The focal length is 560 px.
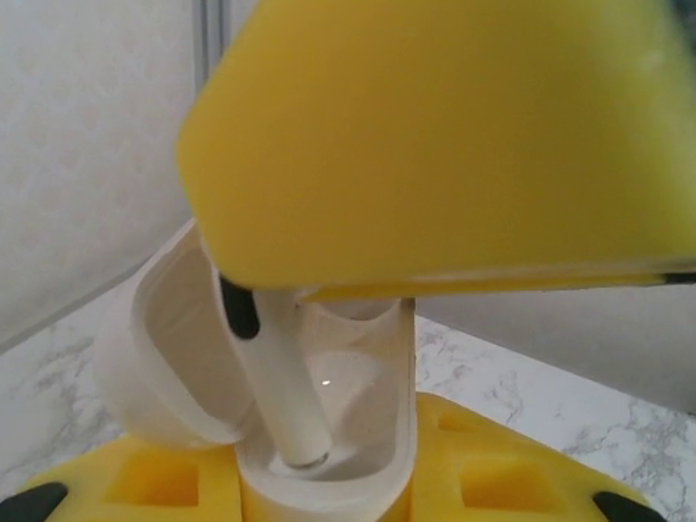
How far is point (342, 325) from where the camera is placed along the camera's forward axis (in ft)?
0.294

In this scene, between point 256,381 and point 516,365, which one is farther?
point 516,365

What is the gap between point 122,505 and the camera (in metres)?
0.058

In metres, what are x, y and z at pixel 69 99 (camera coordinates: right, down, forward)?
(-0.283, -0.164, 0.553)

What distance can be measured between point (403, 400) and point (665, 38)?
0.179 ft

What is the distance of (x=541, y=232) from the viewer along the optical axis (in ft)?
0.105

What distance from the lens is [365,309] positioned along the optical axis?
3.71 inches

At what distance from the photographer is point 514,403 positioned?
559 mm

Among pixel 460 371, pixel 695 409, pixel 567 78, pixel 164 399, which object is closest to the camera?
pixel 567 78

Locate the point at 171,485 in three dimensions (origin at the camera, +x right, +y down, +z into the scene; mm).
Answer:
(-22, 28, 68)

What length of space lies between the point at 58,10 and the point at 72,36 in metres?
0.028

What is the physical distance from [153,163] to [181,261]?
26.61 inches

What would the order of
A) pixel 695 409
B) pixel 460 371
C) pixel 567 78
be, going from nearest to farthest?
pixel 567 78, pixel 460 371, pixel 695 409

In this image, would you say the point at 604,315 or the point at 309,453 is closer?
the point at 309,453

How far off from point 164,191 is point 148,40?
192 mm

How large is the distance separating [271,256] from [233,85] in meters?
0.014

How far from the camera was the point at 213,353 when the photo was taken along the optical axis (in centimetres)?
6.9

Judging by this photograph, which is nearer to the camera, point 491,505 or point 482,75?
point 482,75

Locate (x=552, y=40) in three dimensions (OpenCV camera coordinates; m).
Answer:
(0.011, -0.012, 0.030)

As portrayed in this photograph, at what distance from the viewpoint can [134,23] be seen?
597mm

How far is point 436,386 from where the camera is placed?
567 mm

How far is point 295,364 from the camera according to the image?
62 mm

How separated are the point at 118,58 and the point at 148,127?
0.095 metres
